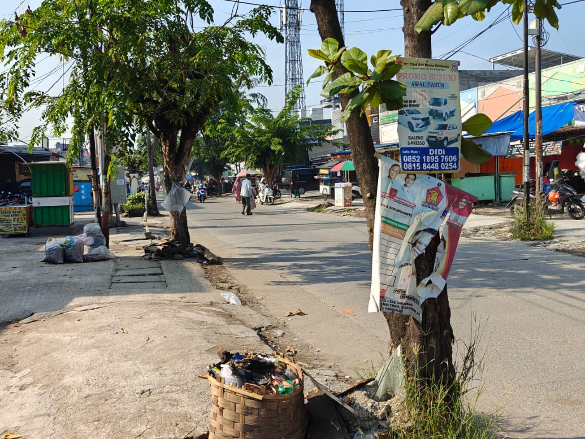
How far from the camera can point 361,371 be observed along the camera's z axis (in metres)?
4.94

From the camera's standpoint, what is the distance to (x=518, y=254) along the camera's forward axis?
36.8 ft

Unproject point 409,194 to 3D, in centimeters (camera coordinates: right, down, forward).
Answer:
(67, -14, 323)

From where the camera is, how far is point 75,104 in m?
10.5

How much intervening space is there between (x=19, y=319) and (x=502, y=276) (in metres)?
7.11

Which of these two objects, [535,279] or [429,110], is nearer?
[429,110]

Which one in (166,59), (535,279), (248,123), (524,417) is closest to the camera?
(524,417)

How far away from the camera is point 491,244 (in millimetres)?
12884

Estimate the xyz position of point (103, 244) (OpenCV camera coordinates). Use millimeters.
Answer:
(-3992, 522, 11471)

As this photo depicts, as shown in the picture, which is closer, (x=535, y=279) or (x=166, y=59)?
(x=535, y=279)

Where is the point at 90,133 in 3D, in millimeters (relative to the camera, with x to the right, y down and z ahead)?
(-4206, -1785, 11294)

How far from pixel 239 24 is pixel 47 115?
450 centimetres

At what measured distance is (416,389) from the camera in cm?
329

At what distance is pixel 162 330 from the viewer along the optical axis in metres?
5.75

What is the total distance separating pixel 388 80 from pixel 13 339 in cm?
483

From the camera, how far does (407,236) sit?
3203mm

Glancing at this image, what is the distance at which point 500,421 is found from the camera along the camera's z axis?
12.9ft

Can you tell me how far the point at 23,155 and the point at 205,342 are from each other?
27099 mm

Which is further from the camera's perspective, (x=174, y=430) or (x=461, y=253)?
(x=461, y=253)

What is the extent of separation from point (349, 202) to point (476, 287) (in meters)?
17.9

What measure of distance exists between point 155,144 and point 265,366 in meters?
11.1

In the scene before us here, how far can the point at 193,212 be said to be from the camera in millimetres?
28201

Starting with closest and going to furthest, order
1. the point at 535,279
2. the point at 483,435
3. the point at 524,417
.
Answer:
the point at 483,435, the point at 524,417, the point at 535,279
